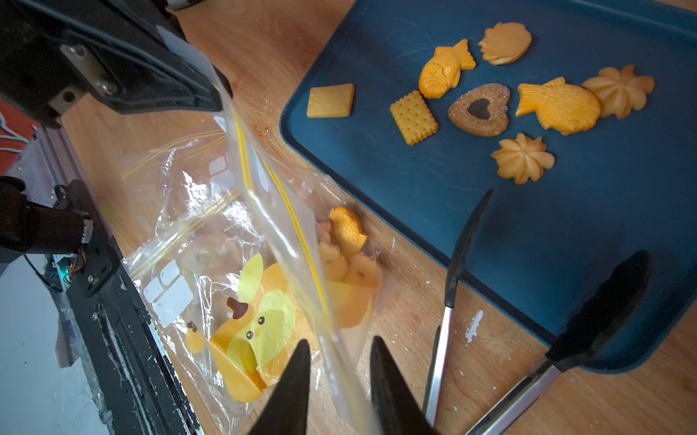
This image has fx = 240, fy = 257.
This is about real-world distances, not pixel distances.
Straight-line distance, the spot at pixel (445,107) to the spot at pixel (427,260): 0.15 m.
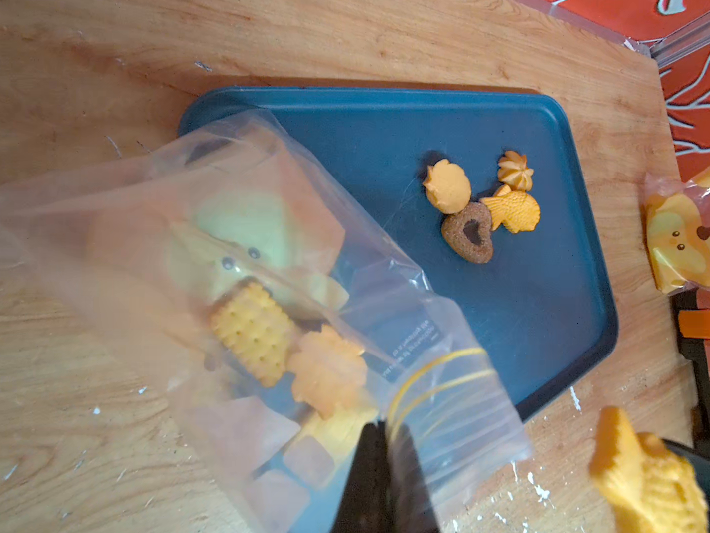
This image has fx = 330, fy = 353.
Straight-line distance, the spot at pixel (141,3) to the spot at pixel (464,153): 0.24 m.
